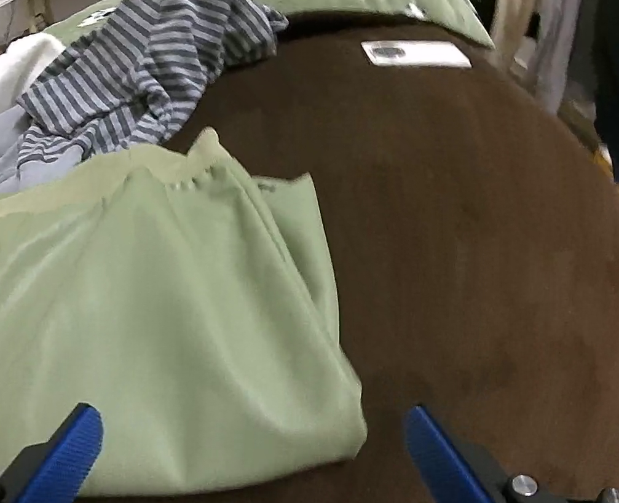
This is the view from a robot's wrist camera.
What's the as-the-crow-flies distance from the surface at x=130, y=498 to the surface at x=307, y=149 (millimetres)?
346
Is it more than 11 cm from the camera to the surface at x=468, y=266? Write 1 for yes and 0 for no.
1
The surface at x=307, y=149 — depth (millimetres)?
385
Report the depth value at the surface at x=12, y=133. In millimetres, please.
432
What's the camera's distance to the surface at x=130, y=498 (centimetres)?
17.2
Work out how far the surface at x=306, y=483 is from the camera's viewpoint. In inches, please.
7.3
